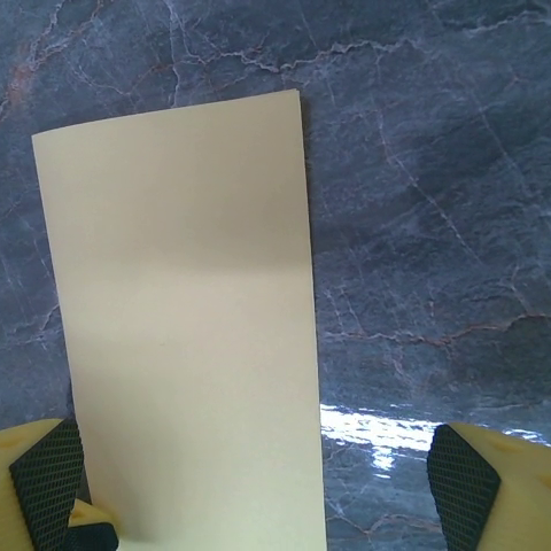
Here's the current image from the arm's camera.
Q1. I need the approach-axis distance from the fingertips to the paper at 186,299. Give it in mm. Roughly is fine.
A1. 52

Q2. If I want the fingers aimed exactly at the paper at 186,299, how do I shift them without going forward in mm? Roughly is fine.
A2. left 21; up 4

